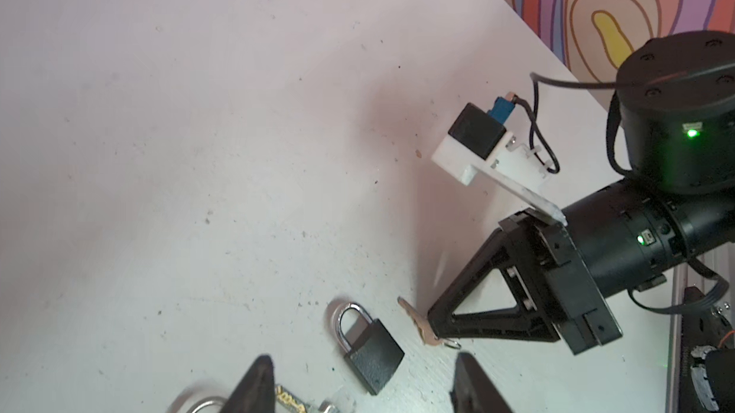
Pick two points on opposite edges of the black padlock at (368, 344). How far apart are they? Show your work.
Real size ≈ 3.1 cm
Edge pixels: (347, 360), (387, 330)
Apparent size = √((387 − 347)² + (360 − 330)²) = 50 px
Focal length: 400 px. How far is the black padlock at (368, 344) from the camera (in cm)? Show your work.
Depth = focal length × real size / apparent size = 400 × 3.1 / 50 = 24.8 cm
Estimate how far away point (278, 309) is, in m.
0.246
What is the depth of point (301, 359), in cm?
24.0
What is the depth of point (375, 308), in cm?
27.6
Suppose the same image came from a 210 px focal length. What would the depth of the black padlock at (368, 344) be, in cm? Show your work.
Depth = focal length × real size / apparent size = 210 × 3.1 / 50 = 13.0 cm
